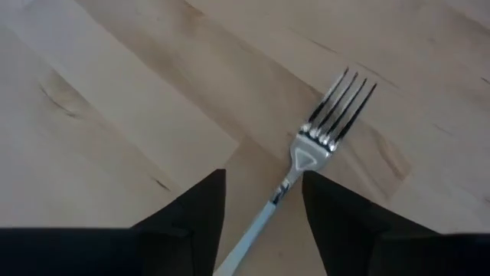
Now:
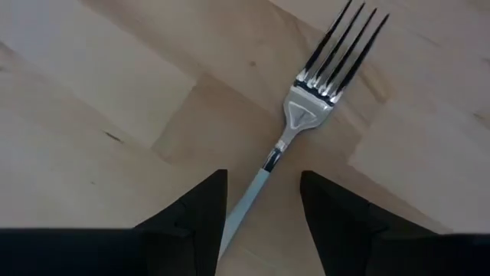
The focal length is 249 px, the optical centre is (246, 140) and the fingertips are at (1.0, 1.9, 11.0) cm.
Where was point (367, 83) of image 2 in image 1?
[384, 157]
